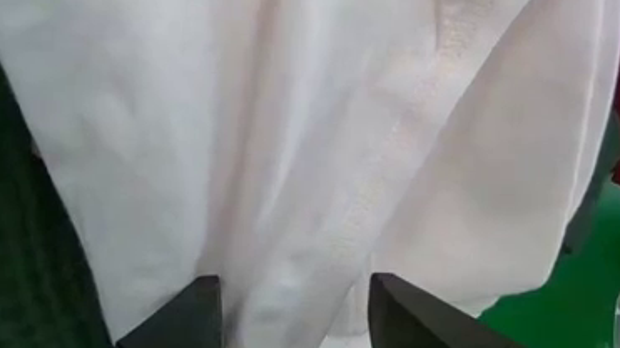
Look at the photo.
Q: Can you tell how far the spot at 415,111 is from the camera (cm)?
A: Around 13.3 cm
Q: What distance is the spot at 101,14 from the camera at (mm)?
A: Around 100 mm
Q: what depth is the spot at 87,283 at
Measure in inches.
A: Around 4.7 in
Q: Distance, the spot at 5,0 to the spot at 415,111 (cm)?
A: Around 9.0 cm
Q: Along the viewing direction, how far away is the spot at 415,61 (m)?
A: Around 0.134 m
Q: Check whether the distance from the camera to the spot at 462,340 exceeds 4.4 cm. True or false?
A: True
